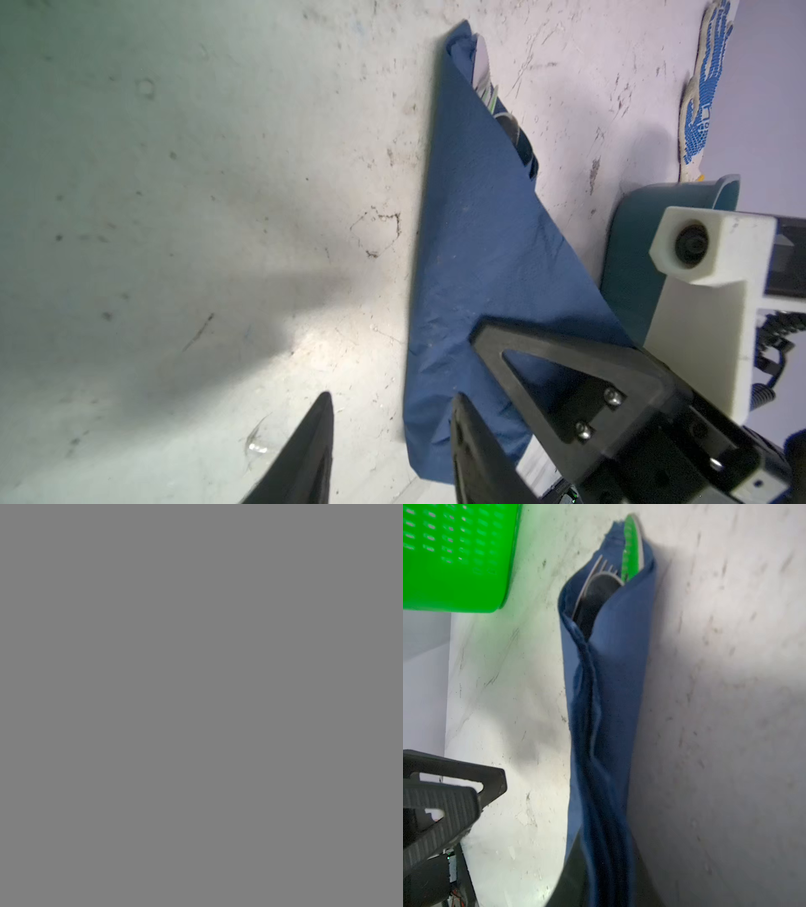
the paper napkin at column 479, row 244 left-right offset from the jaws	right: 4.3 centimeters
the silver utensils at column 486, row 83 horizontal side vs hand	right
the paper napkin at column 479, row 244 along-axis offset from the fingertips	6.2 centimeters
